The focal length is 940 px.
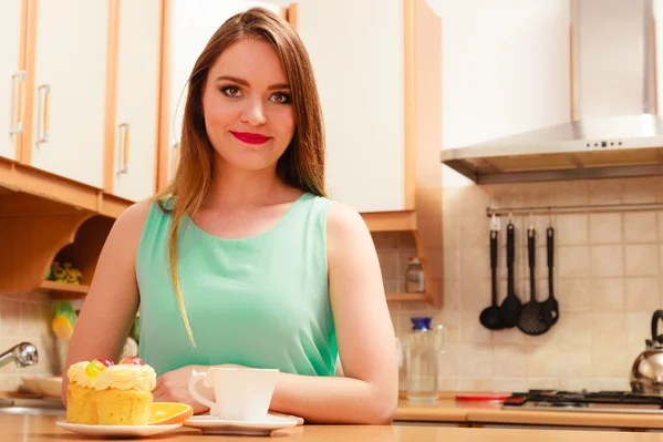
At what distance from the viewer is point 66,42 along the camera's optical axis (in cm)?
255

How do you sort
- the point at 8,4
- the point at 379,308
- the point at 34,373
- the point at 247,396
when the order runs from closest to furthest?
the point at 247,396 < the point at 379,308 < the point at 8,4 < the point at 34,373

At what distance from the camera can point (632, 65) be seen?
3077mm

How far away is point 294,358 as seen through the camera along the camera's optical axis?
128 cm

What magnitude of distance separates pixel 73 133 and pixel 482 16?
1.61 m

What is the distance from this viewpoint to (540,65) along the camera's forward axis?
3.33 meters

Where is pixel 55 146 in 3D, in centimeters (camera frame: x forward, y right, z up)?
(247, -73, 20)

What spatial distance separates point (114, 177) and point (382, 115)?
922mm

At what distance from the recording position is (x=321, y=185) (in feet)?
4.77

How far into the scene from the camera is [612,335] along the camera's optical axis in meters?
3.18

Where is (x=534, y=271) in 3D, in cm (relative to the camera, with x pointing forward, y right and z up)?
(325, 70, -18)

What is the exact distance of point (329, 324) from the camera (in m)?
1.33

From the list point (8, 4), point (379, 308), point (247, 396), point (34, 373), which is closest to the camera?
point (247, 396)

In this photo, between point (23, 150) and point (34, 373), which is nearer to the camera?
point (23, 150)

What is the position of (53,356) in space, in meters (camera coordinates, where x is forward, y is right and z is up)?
(3.07, -0.91, -0.44)

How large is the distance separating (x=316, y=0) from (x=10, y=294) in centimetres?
141

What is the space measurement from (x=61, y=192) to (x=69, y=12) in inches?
19.4

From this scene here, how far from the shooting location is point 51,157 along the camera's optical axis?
244cm

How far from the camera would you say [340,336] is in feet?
4.22

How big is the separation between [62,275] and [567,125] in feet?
5.55

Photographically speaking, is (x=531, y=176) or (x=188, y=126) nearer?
(x=188, y=126)

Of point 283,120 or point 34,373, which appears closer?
point 283,120

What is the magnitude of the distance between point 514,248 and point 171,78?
1.31m
